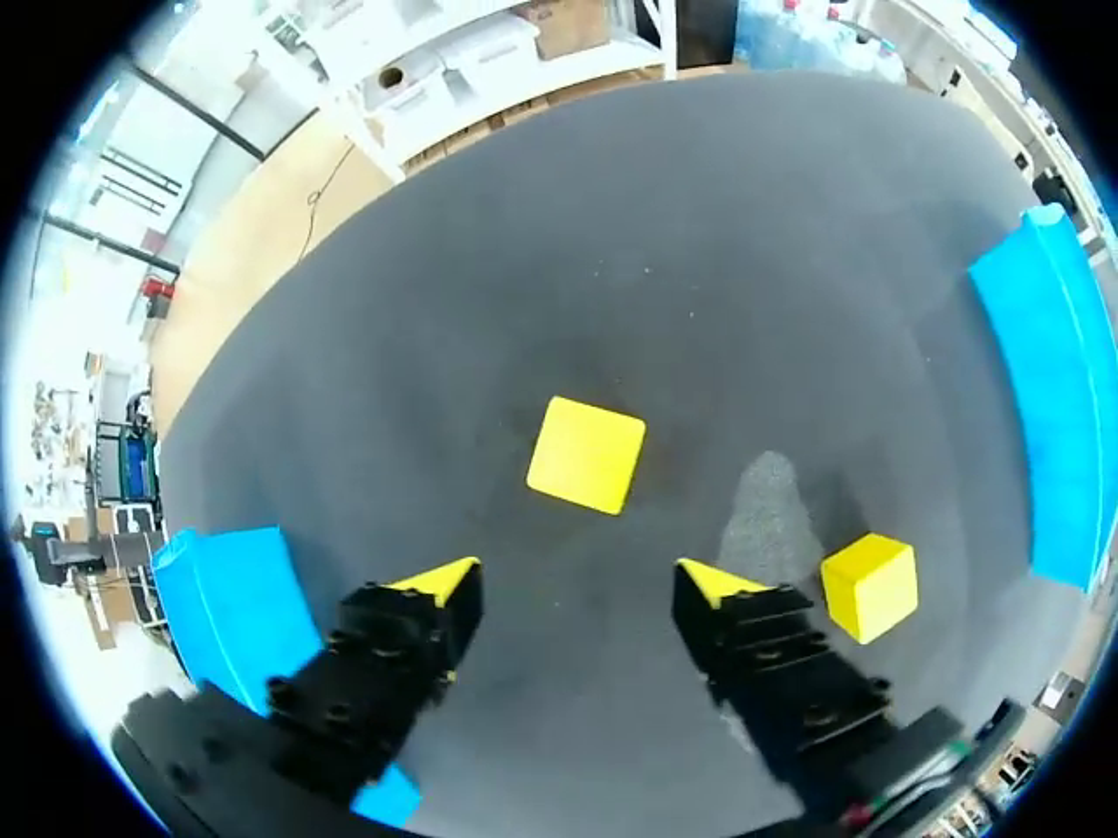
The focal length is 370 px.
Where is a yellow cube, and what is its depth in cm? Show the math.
Position in the image: (587, 446)
Opposite edges: (537, 440), (634, 469)
Size in the image = sqrt((634 - 537)**2 + (469 - 440)**2) = 101 px
True size ~ 3.1 cm
Depth = focal length * true size / size in the image = 370 * 3.1 / 101 = 11.4 cm
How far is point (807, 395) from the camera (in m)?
0.127
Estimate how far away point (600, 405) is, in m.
0.141
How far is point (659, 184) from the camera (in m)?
0.144
